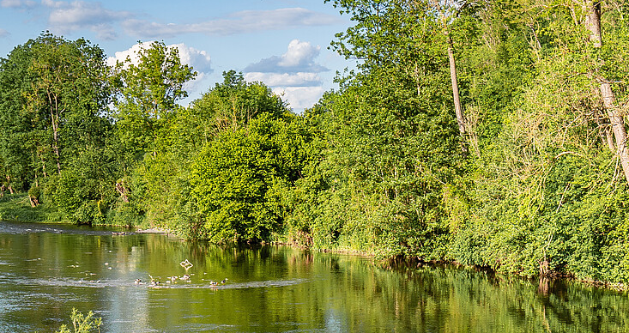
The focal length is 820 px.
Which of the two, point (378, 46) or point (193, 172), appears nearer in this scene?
point (378, 46)

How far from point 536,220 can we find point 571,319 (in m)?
6.86

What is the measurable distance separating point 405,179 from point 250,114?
59.3 ft

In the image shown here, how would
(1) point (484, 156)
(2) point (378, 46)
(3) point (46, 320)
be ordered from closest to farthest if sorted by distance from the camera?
(3) point (46, 320) < (1) point (484, 156) < (2) point (378, 46)

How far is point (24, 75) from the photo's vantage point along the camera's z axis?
249 ft

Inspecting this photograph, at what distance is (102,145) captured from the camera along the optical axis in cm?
6807

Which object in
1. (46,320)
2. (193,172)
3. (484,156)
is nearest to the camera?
(46,320)

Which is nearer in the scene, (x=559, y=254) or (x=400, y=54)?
(x=559, y=254)

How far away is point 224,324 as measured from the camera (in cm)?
2401

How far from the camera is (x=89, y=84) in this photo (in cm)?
7290

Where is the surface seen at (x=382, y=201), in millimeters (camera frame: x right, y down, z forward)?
(3103, 1600, 38024)

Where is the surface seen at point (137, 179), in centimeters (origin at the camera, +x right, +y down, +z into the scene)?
(-1330, 99, 6094)

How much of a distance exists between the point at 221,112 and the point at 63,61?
27792 mm

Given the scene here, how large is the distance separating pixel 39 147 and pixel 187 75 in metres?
15.0

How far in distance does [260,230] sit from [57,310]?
24.3 meters

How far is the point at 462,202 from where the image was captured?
35.8m

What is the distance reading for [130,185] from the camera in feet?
206

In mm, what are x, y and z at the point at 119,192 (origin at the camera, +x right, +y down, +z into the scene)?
(-15358, 2053, 63846)

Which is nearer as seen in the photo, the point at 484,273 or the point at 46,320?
the point at 46,320

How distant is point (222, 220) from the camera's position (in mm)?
47963

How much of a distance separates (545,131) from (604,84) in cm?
260

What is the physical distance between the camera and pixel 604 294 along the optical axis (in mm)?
28514

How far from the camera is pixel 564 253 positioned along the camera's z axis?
31102 mm
